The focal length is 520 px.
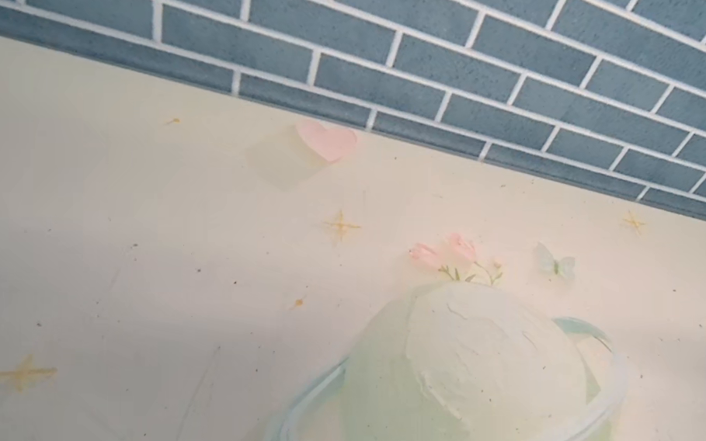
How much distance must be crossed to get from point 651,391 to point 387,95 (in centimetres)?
33.3

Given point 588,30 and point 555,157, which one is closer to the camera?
point 588,30

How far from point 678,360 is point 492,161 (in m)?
0.256

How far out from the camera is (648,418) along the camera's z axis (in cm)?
35.8

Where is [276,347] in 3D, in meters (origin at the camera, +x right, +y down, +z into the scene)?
(-0.041, 0.071, 0.342)

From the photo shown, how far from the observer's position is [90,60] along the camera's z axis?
1.500 feet

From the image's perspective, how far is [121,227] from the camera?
0.374 m

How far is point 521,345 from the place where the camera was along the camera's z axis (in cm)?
37.7

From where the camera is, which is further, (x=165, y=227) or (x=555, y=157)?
(x=555, y=157)

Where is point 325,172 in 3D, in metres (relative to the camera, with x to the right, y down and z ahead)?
(-0.018, -0.036, 0.443)

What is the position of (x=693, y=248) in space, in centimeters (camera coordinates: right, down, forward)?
(37.5, 3.2, 50.8)

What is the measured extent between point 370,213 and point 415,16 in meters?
0.160

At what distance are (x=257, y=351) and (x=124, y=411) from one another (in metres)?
0.068

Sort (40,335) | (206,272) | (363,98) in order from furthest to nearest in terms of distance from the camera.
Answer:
(363,98) > (206,272) > (40,335)

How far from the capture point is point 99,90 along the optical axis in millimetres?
442

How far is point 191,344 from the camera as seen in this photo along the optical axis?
0.335m

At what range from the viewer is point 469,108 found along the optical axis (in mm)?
498

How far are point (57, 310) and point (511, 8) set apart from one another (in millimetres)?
365

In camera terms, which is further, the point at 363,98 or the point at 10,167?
the point at 363,98

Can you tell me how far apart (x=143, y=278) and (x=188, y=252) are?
1.11 inches

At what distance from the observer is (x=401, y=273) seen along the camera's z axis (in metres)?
0.396

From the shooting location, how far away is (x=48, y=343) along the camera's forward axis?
1.057 ft

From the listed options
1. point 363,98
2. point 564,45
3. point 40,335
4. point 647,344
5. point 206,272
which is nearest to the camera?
point 40,335
